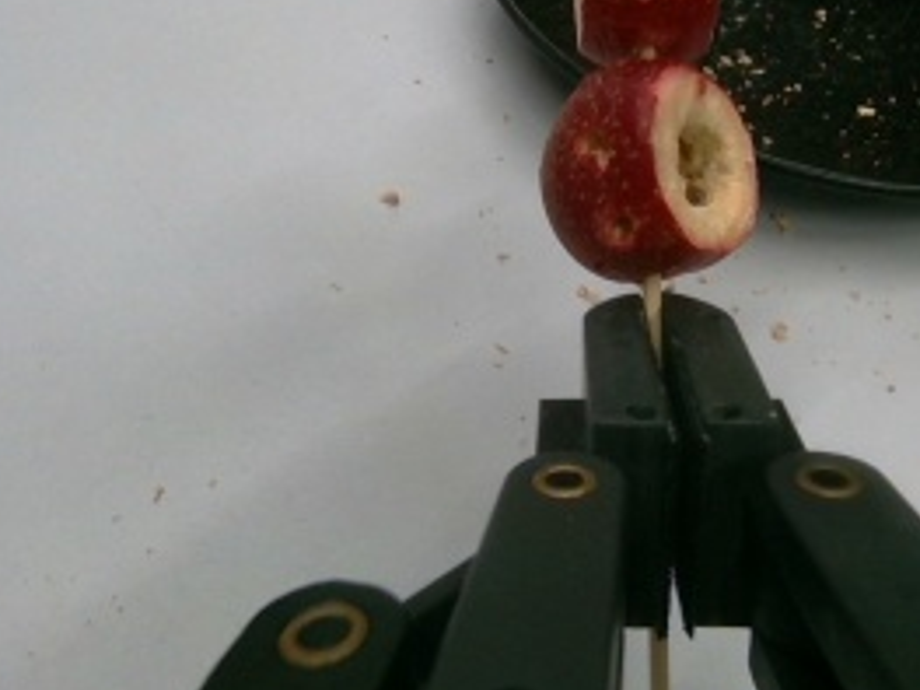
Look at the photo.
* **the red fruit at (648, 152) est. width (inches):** 1
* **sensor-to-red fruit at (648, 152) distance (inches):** 3
